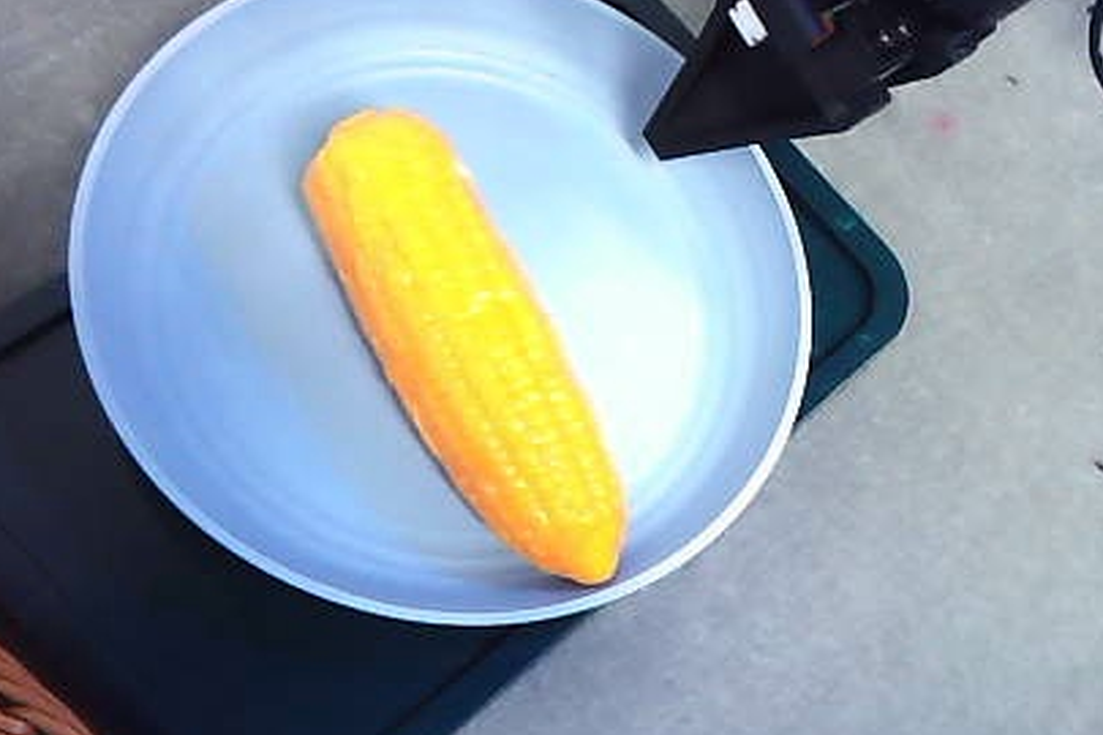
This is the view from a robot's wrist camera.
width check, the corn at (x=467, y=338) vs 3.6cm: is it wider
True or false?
true

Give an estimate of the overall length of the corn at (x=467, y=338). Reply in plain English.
End to end, the corn at (x=467, y=338) spans about 14.5cm.

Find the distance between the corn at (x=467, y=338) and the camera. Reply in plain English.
The z-distance from the camera to the corn at (x=467, y=338) is 32.5cm.

